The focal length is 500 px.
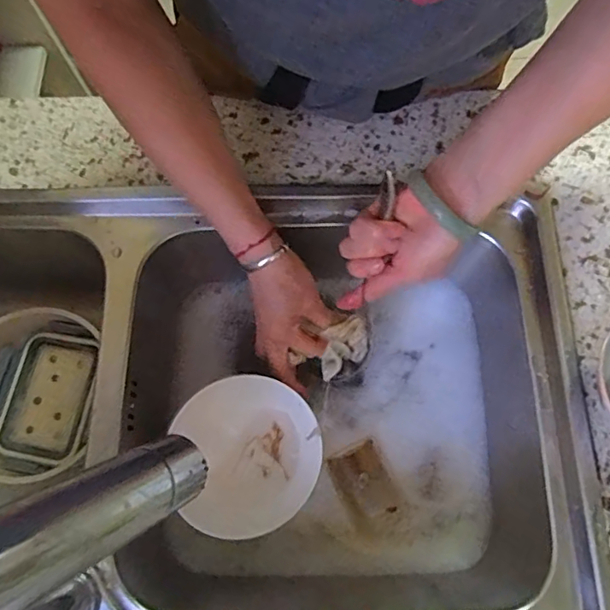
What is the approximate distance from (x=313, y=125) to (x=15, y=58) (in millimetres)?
698

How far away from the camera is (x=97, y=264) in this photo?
2.407ft

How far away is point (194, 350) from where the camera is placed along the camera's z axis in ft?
1.91

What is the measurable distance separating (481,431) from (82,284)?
0.57 m

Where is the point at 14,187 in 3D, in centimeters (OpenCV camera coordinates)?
(-28.0, -11.4, 48.3)

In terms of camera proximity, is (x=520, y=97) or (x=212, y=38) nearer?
(x=520, y=97)

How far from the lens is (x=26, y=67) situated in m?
0.90

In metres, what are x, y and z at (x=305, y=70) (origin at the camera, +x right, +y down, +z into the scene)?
(0.000, -0.172, 0.366)

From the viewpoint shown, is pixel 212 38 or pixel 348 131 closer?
pixel 212 38

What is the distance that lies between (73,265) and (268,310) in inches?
15.64

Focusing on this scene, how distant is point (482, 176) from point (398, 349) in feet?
0.88

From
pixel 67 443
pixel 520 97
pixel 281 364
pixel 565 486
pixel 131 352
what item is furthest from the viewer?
pixel 67 443

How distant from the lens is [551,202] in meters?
0.47

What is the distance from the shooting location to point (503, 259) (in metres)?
0.48

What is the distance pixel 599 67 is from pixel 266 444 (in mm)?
432

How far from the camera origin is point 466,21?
10.92 inches

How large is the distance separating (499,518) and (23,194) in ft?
1.83

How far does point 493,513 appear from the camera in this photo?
50.2 centimetres

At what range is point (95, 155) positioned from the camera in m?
0.49

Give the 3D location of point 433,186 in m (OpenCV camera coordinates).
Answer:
(0.090, -0.083, 0.351)

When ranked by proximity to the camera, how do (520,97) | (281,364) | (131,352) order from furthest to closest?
(281,364)
(131,352)
(520,97)

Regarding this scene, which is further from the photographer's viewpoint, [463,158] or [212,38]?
[212,38]

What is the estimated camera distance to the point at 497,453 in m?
0.51
